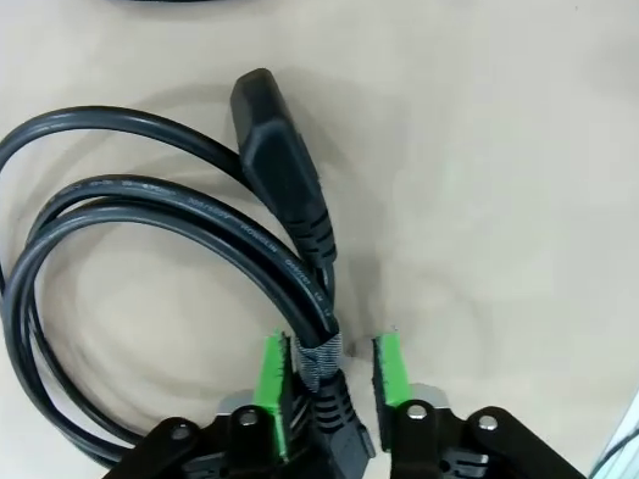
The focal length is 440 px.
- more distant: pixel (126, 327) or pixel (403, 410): pixel (126, 327)
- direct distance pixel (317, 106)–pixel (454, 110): 4.5 centimeters
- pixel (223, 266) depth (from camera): 15.8 centimeters
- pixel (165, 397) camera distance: 17.9 centimeters
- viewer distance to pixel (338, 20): 12.9 centimeters
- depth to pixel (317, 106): 13.9 centimeters
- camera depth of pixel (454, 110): 13.7 centimeters
